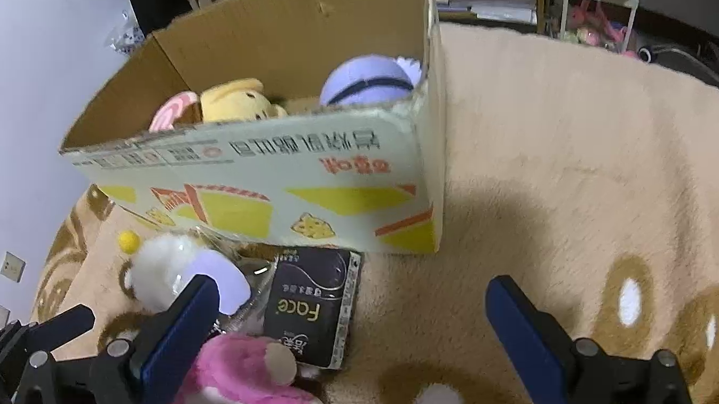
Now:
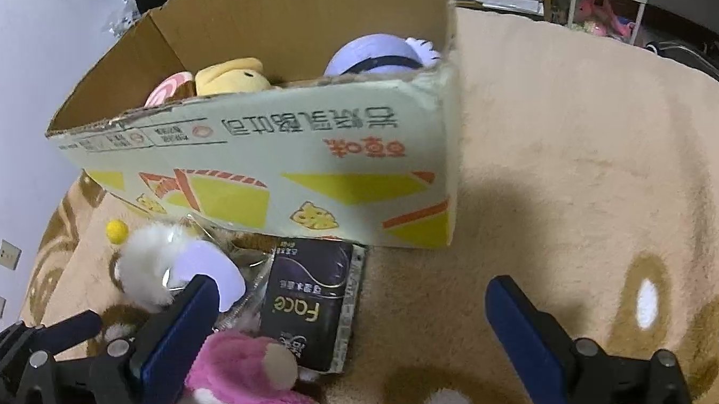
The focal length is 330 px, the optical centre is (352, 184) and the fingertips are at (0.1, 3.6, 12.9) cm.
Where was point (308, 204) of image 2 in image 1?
[306, 215]
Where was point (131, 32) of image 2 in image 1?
[137, 54]
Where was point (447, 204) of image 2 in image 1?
[431, 214]
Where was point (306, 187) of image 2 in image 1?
[305, 200]
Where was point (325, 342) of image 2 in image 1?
[325, 341]
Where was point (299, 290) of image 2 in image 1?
[301, 292]
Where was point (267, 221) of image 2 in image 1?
[270, 231]
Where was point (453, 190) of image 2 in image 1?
[437, 202]
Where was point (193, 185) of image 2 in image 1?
[202, 200]
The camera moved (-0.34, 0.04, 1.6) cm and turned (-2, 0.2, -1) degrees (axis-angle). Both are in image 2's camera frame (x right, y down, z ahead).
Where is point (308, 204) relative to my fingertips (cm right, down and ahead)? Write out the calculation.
Same point in image 1: (306, 215)
Lens distortion: small
Corrected for the turn = (306, 215) rotated by (2, -0.2, 1) degrees = (305, 203)
Parallax in x = 305 - 308 = -3 px, too small to triangulate
Depth ≈ 14.2 cm
Right of the camera = (x - centre x) * depth / focal length = (308 - 352) * 14.2 / 330 = -1.9 cm
Down from the camera = (y - centre y) * depth / focal length = (204 - 184) * 14.2 / 330 = 0.9 cm
From the fingertips = (right, down, depth) - fingertips = (-1.9, 0.9, 14.2) - (0.1, 3.6, 12.9) = (-2.0, -2.7, 1.3) cm
Between the fingers? no
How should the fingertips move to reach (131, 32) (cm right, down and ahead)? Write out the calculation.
Same point in image 1: (137, 54)
Lens distortion: too large to triangulate
Depth ≈ 20.5 cm
Right of the camera ≈ -18.3 cm
Down from the camera ≈ -12.5 cm
From the fingertips = (right, down, depth) - fingertips = (-18.3, -12.5, 20.5) - (0.1, 3.6, 12.9) = (-18.4, -16.1, 7.6) cm
Between the fingers? no
